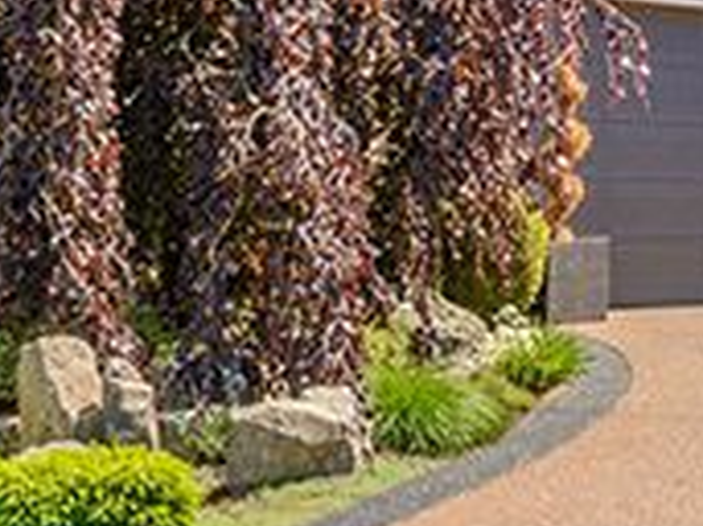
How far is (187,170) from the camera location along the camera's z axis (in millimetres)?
11936

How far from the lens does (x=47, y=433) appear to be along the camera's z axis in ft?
37.2

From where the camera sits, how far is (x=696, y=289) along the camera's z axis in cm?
1993

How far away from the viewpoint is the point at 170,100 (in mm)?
12094

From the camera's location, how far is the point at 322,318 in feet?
38.1

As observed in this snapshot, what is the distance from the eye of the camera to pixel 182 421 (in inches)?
452

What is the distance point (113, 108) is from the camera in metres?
11.5
